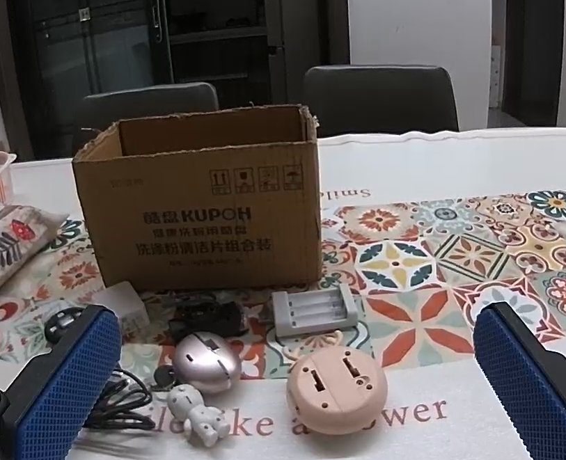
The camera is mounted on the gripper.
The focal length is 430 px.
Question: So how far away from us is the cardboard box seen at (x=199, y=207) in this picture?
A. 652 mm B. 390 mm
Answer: B.

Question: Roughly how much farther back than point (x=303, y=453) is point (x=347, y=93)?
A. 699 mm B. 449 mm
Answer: A.

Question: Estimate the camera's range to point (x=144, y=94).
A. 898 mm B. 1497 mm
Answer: A.

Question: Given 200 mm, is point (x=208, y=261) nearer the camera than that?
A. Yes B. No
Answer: B.

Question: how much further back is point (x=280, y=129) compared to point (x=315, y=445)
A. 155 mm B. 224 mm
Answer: B.

